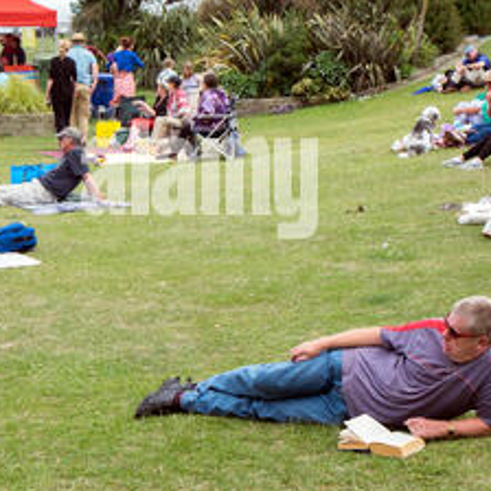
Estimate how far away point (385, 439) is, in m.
4.984
